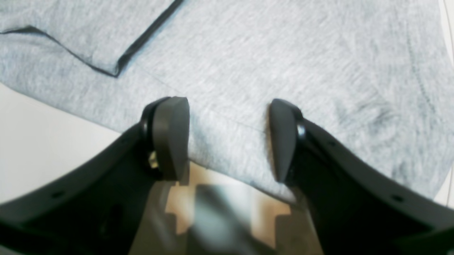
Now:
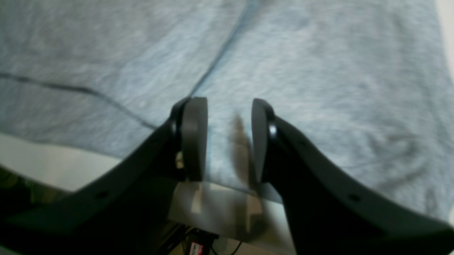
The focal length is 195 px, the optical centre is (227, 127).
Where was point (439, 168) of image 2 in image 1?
hidden
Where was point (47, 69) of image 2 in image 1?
out of view
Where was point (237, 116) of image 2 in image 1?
hidden
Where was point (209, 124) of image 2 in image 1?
hidden
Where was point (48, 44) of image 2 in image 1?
out of view
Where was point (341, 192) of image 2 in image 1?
on the gripper
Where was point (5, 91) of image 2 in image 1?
out of view
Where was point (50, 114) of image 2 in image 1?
out of view
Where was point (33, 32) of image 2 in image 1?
out of view
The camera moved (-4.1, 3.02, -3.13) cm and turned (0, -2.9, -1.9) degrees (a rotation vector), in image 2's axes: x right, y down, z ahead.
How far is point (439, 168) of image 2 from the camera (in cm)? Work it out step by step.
Same point in image 1: hidden, so can't triangulate
Depth ≈ 13.0 cm
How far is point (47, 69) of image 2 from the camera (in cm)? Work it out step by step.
Same point in image 1: out of view, so can't triangulate
Depth ≈ 18.4 cm
